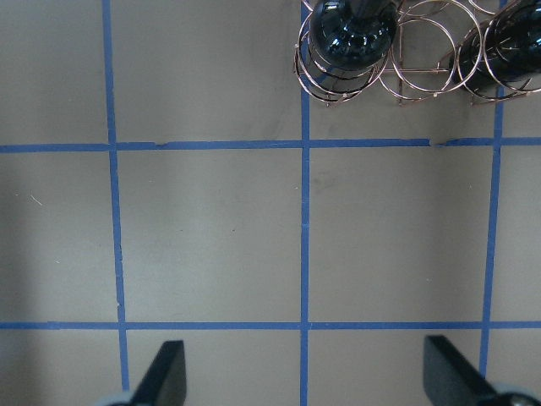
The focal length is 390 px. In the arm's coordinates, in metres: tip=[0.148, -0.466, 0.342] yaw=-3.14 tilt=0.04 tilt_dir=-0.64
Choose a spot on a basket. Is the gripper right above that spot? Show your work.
Basket: pixel (423, 76)
Spot straight below the gripper: (291, 230)
Gap right in the image ≈ 0.162 m
Gap up in the image ≈ 0.189 m
Image right, in the arm's axes = (cos(yaw), sin(yaw)) = (cos(-3.14), sin(-3.14)) = (-1.000, -0.002)
Image up, in the arm's axes = (-sin(yaw), cos(yaw)) = (0.002, -1.000)
Move = gap right * image right + gap up * image up = 0.162 * (-1.000, -0.002) + 0.189 * (0.002, -1.000) = (-0.162, -0.189) m
New position = tip + move = (0.148, -0.466) + (-0.162, -0.189) = (-0.014, -0.655) m
Distance to move = sqrt((-0.162)^2 + (-0.189)^2) = 0.249 m
Lined up (within 0.02 m)? 0.249 >= 0.02, so no
